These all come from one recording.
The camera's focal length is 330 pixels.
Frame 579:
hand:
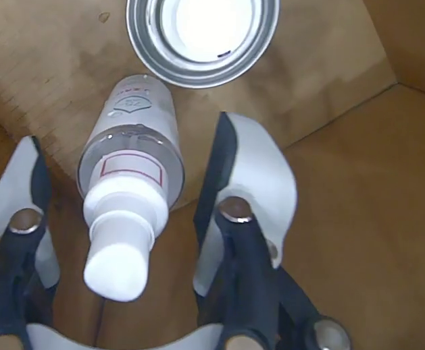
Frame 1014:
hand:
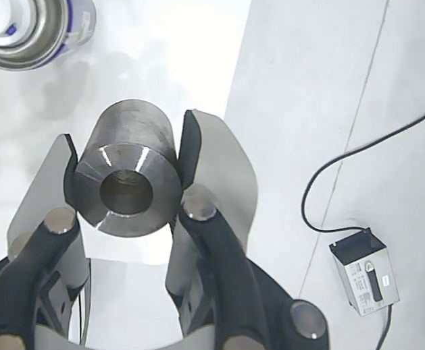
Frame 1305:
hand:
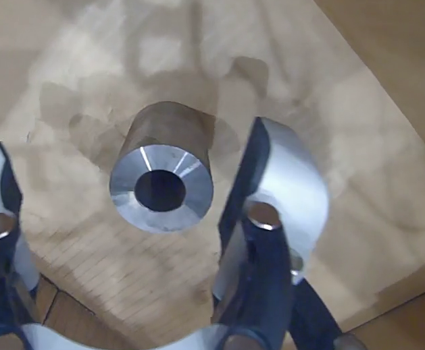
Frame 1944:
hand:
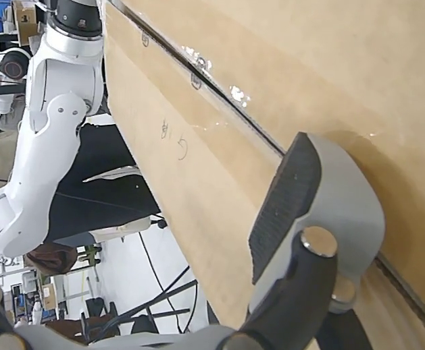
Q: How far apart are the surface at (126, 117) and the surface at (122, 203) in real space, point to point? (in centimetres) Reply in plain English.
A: 69.4 centimeters
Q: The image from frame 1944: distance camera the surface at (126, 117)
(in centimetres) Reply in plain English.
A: The depth is 27.9 centimeters.
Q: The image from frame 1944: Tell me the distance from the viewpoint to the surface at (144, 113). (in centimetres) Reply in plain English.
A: 24.1 centimeters from the camera.
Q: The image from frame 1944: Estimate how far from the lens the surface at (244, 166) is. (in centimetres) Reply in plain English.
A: 15.7 centimeters.
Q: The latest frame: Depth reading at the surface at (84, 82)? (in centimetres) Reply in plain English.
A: That's 38.7 centimeters.
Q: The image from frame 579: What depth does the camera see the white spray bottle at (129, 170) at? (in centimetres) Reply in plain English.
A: 8.7 centimeters or so.
